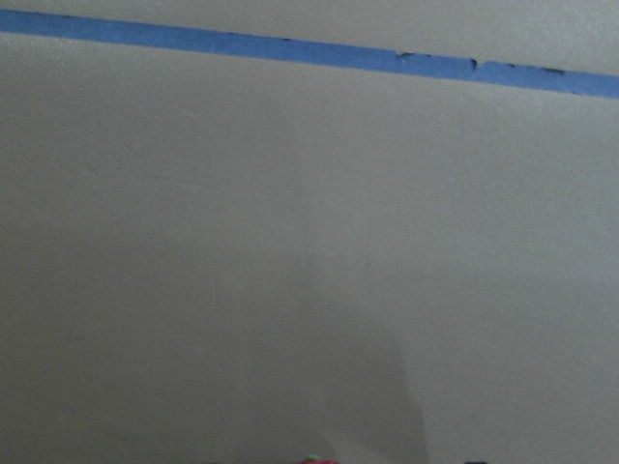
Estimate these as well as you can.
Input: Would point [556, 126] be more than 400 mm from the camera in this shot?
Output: No.
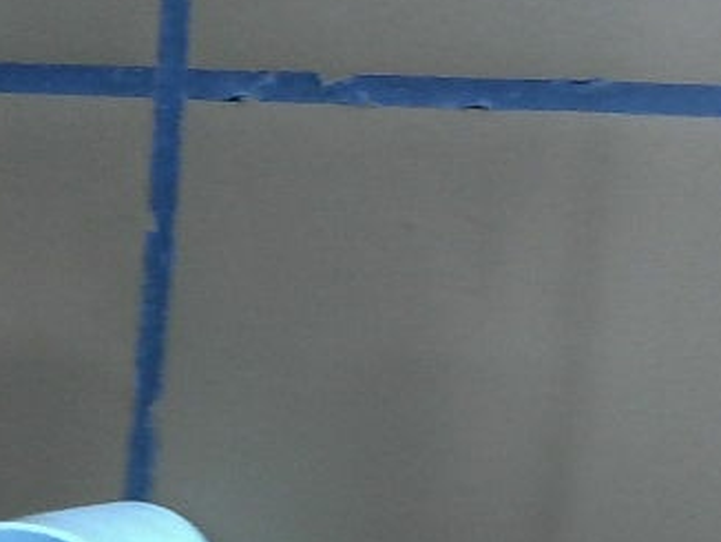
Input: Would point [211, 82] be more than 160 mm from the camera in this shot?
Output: Yes.
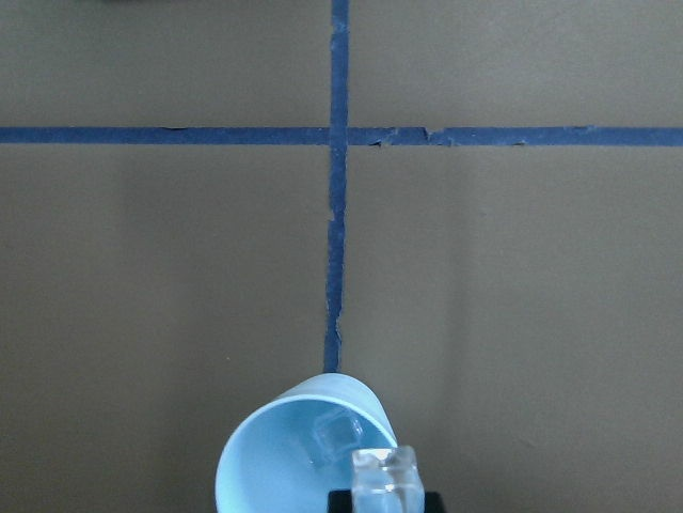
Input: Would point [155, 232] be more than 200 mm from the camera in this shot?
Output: Yes.
